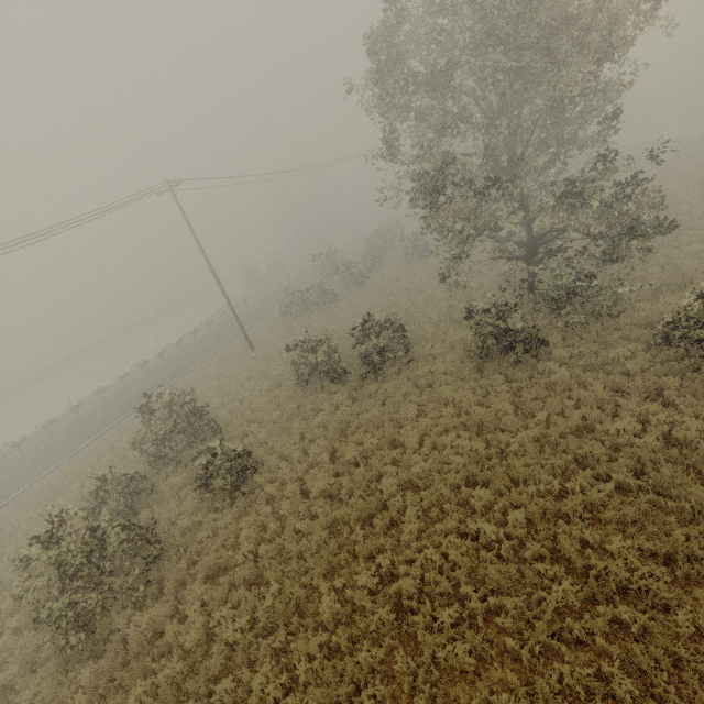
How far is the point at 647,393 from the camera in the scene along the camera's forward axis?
1030cm

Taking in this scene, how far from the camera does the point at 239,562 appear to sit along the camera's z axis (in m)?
9.95

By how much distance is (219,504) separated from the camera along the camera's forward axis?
12492mm

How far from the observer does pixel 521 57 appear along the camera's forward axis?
10.7m

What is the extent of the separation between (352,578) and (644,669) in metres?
5.74

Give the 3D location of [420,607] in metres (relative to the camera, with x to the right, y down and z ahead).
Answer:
(1.51, 5.61, 7.72)

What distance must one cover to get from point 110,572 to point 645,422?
15.9 meters

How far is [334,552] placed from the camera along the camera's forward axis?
9414 millimetres

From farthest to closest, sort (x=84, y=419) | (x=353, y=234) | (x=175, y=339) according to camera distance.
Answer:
(x=353, y=234) → (x=175, y=339) → (x=84, y=419)

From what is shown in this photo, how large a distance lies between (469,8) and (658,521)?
46.2ft

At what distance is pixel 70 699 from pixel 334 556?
707cm

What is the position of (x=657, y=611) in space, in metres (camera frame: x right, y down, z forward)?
(5.54, 4.70, 6.39)

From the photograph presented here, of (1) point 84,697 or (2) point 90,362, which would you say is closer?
(1) point 84,697

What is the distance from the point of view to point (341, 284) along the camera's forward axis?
3422 centimetres

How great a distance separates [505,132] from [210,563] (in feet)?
57.4

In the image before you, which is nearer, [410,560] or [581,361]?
[410,560]

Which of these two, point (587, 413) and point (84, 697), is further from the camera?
point (587, 413)

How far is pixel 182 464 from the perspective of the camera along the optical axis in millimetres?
16266

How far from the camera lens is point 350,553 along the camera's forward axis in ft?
31.2

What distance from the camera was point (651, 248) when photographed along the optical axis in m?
11.4

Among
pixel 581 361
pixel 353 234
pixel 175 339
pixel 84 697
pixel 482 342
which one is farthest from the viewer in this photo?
pixel 353 234

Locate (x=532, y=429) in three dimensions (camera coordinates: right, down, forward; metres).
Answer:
(5.29, 2.27, 10.29)
